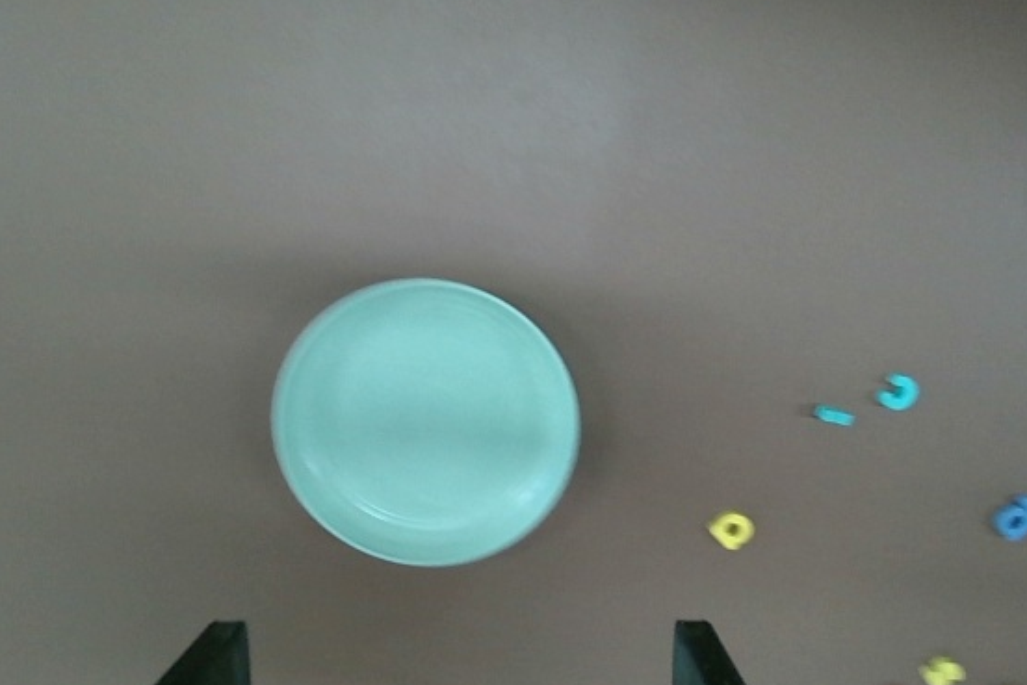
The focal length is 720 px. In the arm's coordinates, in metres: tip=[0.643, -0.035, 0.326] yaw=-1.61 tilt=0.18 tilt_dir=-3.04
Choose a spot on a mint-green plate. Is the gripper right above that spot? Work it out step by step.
Mint-green plate: at (426, 403)
Spot straight below the gripper: (479, 329)
Offset right in the picture ~ -0.038 m
Offset up in the picture ~ -0.052 m
Picture right, in the arm's axes = (cos(yaw), sin(yaw)) = (cos(-1.61), sin(-1.61)) = (-0.039, -0.999)
Picture up, in the arm's axes = (-sin(yaw), cos(yaw)) = (0.999, -0.039)
Move = offset right * picture right + offset up * picture up = -0.038 * (-0.039, -0.999) + (-0.052) * (0.999, -0.039) = (-0.050, 0.040) m
Goal = tip + move = (0.643, -0.035) + (-0.050, 0.040) = (0.593, 0.005) m
Length of the move = sqrt((-0.050)**2 + 0.040**2) = 0.064 m
Lined up (within 0.02 m)? 0.064 >= 0.02, so no
